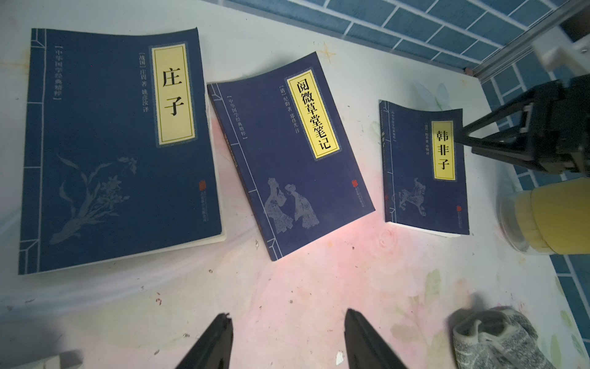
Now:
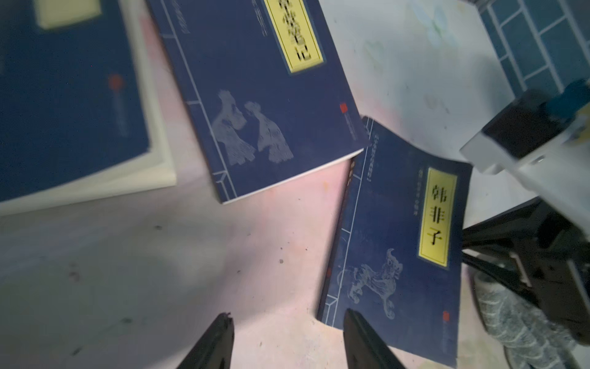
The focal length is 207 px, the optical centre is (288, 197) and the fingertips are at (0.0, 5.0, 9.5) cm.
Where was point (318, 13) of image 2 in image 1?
[335, 113]
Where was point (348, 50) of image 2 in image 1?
[357, 131]
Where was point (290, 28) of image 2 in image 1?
[315, 126]
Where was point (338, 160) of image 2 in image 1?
[350, 223]
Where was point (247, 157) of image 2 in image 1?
[288, 226]
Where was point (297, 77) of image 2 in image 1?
[320, 161]
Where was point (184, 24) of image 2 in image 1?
[243, 132]
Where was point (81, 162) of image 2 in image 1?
[176, 235]
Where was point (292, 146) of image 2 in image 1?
[318, 214]
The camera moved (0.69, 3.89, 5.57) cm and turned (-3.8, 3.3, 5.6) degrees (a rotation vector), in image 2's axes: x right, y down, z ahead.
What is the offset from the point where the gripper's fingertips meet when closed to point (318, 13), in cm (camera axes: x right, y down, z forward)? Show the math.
Same point in image 1: (335, 113)
Lens distortion: small
With the camera's turn undone = (335, 113) rotated by (3.8, -3.3, -5.6) degrees = (315, 94)
Parallax in y = 94 − 13 = 81 px
Pixels from centre = 94 − 197 = -103 px
Depth = (focal length × move down − pixels from centre × move ahead) ÷ parallax = (207 × 3.89 − (-103) × 5.57) ÷ 81 = (805.23 − (-573.71)) ÷ 81 = 1378.94 ÷ 81 = 17.0 cm
Right of the camera ≈ 2.5 cm
Down from the camera ≈ -14.2 cm
Offset = (right, down, depth) − fingertips = (2.5, -14.2, 17.0) − (0.0, 5.0, 9.5) = (2.5, -19.2, 7.5) cm
Between the fingers? no
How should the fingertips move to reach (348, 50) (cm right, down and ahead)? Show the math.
Same point in image 1: (357, 131)
Lens distortion: small, but non-square pixels can throw off triangulation
Depth ≈ 23.0 cm
Right of the camera ≈ 6.7 cm
Down from the camera ≈ -15.3 cm
Offset = (right, down, depth) − fingertips = (6.7, -15.3, 23.0) − (0.0, 5.0, 9.5) = (6.7, -20.3, 13.5) cm
Between the fingers? no
